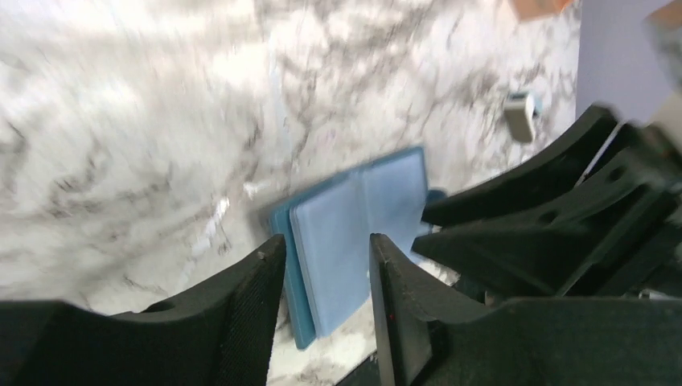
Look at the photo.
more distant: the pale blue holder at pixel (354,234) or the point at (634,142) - the pale blue holder at pixel (354,234)
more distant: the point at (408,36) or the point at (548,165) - the point at (408,36)
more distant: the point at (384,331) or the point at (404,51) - the point at (404,51)
